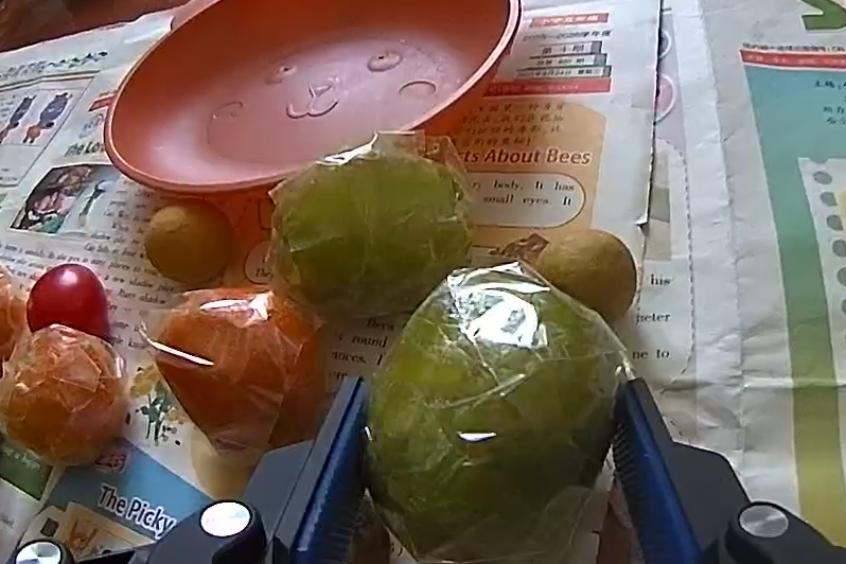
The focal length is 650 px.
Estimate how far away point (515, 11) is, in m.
0.196
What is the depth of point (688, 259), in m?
0.161
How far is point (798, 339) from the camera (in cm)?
14.1
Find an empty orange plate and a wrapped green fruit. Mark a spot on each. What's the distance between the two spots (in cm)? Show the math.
Empty orange plate: pixel (311, 66), depth ≈ 24.5 cm
Wrapped green fruit: pixel (489, 427), depth ≈ 9.4 cm
Gap across the image ≈ 11.9 cm
Depth gap = 24.5 - 9.4 = 15.1 cm
Straight-line distance = √(gap across the image² + depth gap²) = √(11.9² + 15.1²) = 19.2 cm
